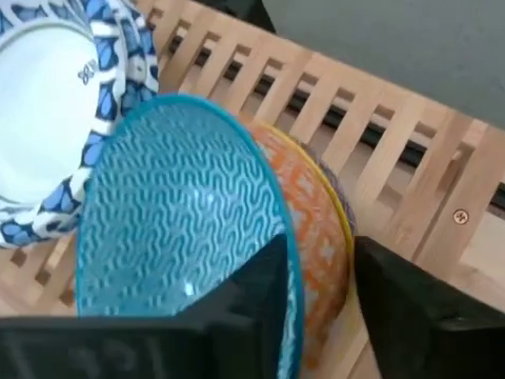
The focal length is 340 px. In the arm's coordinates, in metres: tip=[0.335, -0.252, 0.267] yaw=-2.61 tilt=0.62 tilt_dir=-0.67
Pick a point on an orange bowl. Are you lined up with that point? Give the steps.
Orange bowl: pixel (312, 227)
Spot straight below the gripper: (325, 249)
Gap right in the picture: about -0.002 m
Gap up in the picture: about 0.006 m
Picture right, in the arm's axes = (cos(yaw), sin(yaw)) = (cos(-2.61), sin(-2.61)) = (-0.862, -0.507)
Picture up, in the arm's axes = (-sin(yaw), cos(yaw)) = (0.507, -0.862)
Move = gap right * picture right + gap up * picture up = -0.002 * (-0.862, -0.507) + 0.006 * (0.507, -0.862) = (0.005, -0.004) m
Goal = tip + move = (0.335, -0.252) + (0.005, -0.004) = (0.340, -0.256) m
Distance to move = sqrt(0.005^2 + (-0.004)^2) = 0.006 m
Lined up (within 0.02 m)? 0.006 < 0.02, so yes
